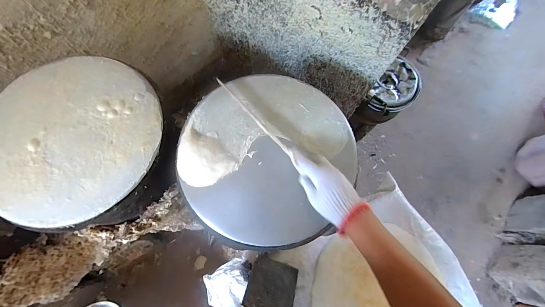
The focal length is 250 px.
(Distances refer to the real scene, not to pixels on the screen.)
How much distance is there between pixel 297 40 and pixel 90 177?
0.70 m

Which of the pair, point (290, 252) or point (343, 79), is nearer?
point (290, 252)

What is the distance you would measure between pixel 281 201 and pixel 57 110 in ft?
1.69

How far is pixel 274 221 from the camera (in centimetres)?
50.4

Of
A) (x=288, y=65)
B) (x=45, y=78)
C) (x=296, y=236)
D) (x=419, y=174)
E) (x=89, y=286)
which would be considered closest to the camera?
(x=296, y=236)

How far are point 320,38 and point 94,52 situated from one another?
72.4cm

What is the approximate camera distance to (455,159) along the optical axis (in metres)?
1.53

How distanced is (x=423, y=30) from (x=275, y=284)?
2.25m

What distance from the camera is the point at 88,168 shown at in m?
0.51

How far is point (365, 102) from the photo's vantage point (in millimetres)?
1155

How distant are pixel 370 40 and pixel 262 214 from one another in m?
0.53

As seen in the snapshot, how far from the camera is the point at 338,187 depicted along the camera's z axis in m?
0.41

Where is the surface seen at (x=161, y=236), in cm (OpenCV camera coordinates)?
(-52.1, 39.0, 119.3)

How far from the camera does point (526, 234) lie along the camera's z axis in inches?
52.39

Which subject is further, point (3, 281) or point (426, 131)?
point (426, 131)

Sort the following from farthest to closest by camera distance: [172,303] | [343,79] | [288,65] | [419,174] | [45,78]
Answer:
[419,174] → [172,303] → [288,65] → [343,79] → [45,78]

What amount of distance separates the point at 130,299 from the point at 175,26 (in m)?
1.26

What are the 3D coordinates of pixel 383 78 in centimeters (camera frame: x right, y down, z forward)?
(53.8, -36.3, 123.6)

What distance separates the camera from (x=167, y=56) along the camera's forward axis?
1.05m

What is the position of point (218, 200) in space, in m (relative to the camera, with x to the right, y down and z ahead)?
(-0.109, 0.093, 0.507)

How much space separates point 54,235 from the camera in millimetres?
733

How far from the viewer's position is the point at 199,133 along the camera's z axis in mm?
538

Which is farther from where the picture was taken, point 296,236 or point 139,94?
point 139,94
